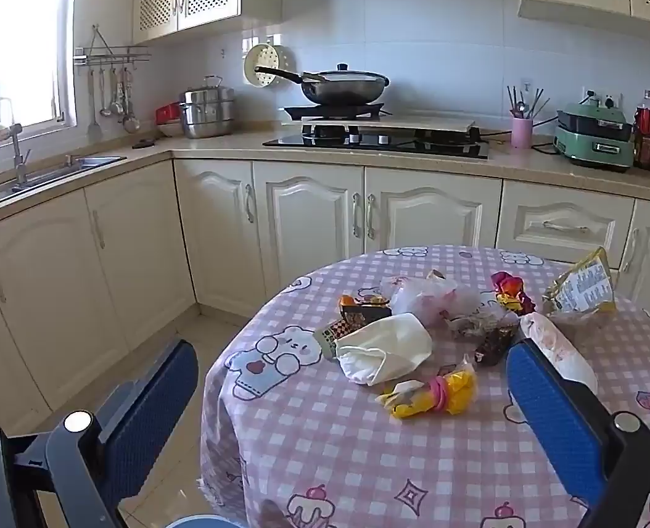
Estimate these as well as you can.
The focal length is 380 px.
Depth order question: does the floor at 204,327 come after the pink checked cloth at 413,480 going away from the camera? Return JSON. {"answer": true}
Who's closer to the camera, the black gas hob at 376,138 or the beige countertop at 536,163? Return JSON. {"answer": "beige countertop"}
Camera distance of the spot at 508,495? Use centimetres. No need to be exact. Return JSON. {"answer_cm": 24}
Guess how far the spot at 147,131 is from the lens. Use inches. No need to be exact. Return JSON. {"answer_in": 73}
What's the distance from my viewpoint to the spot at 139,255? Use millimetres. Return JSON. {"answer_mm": 1357}
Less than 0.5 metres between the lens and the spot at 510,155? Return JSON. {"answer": false}
